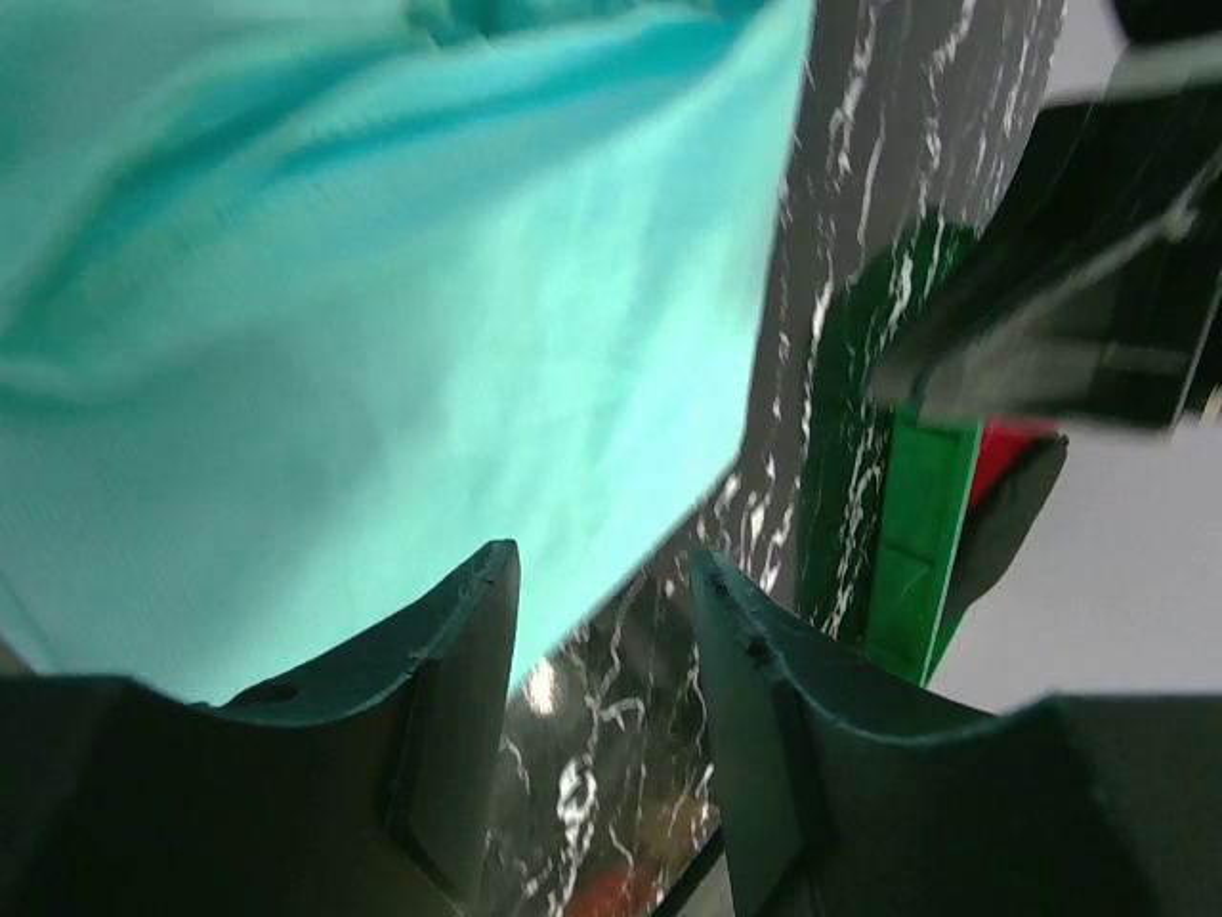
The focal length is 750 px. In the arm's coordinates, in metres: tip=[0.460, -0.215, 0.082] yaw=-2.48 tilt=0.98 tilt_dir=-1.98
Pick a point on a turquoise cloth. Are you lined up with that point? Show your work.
Turquoise cloth: pixel (379, 291)
Where the gripper would land if it went straight down: (435, 487)
Error right in the image ≈ -0.008 m
Error up in the image ≈ 0.048 m
Image right, in the arm's axes = (cos(yaw), sin(yaw)) = (cos(-2.48), sin(-2.48)) = (-0.789, -0.614)
Image up, in the arm's axes = (-sin(yaw), cos(yaw)) = (0.614, -0.789)
Move = error right × image right + error up × image up = -0.008 × (-0.789, -0.614) + 0.048 × (0.614, -0.789) = (0.036, -0.033) m
Target = tip + move = (0.460, -0.215) + (0.036, -0.033) = (0.496, -0.248) m
Distance to move = √(0.036² + (-0.033)²) = 0.049 m
Lined up (within 0.02 m)? 0.049 ≥ 0.02, so no
